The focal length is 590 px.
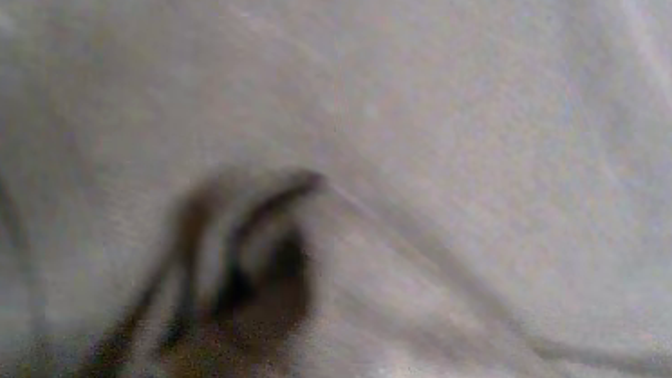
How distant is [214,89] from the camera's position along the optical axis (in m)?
0.167

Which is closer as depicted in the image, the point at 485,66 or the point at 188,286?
the point at 188,286

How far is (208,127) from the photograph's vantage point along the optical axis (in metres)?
0.166

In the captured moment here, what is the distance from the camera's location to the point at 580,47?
0.722 ft

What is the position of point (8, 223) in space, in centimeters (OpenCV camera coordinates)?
(-8.2, 0.9, 14.7)

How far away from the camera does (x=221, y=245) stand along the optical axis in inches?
6.59

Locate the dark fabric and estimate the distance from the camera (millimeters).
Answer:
[569, 138], 218 millimeters

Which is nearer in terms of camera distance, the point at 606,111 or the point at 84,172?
the point at 84,172

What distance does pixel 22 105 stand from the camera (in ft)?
0.487

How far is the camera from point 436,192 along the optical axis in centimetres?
19.5

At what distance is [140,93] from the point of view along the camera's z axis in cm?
15.9

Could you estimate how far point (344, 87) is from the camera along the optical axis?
18.3 centimetres

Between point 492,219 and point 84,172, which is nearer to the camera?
point 84,172

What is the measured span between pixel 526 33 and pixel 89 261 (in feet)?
0.530

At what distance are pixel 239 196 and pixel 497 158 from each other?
9.2cm

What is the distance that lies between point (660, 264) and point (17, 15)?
0.794ft

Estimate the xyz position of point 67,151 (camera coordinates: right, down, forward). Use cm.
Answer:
(-6.9, -1.0, 15.2)

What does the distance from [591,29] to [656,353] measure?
13.4 centimetres
